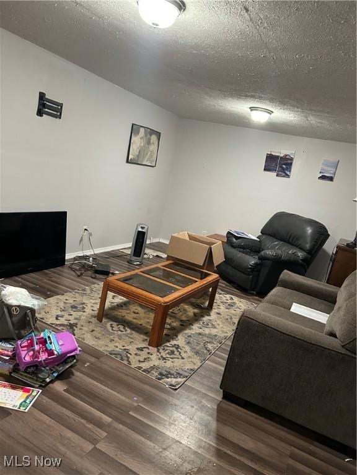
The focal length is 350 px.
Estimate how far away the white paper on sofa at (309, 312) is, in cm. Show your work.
Edge pixels: (291, 306), (327, 319)
Physical span ≈ 31.4 cm
Span in pixels = √((327 − 291)² + (319 − 306)²) = 38 px
Depth = focal length × physical span / span in pixels = 350 × 31.4 / 38 = 289.2 cm
